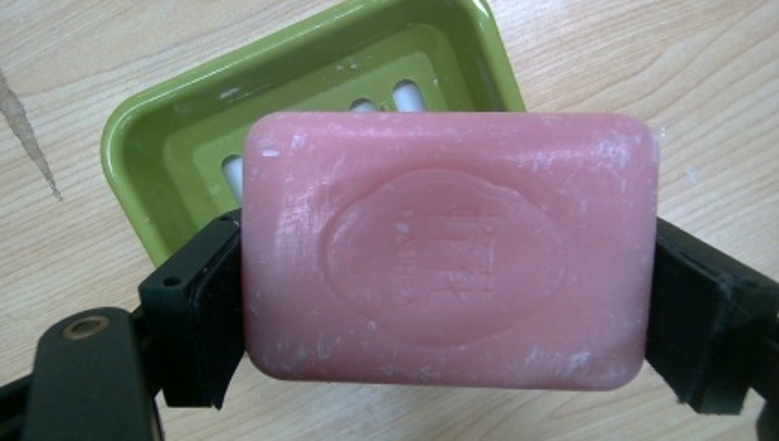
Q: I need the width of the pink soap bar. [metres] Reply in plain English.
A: Width-wise, the pink soap bar comes in at 0.048 metres.
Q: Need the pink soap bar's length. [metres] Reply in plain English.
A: At full length, the pink soap bar measures close to 0.074 metres.
